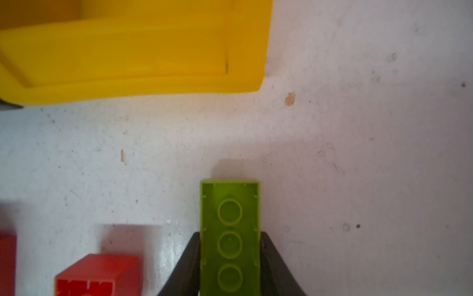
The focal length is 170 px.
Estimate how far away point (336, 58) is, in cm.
10.0
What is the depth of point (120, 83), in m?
0.072
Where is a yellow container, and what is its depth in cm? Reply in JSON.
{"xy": [81, 49], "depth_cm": 6.5}
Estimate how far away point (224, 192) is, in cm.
8.9
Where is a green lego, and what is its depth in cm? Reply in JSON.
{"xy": [230, 236], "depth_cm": 8.7}
